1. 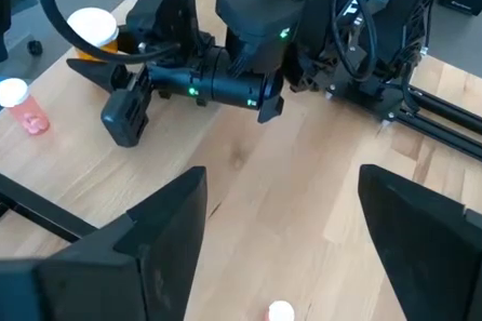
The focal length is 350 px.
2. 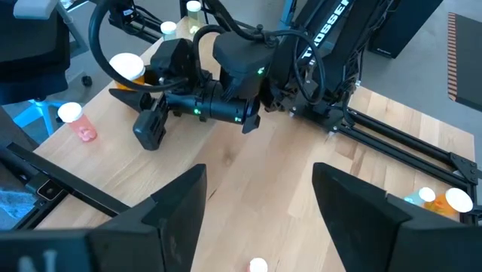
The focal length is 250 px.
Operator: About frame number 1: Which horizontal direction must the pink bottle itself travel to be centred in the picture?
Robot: Right.
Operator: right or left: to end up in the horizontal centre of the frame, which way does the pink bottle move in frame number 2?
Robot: Right.
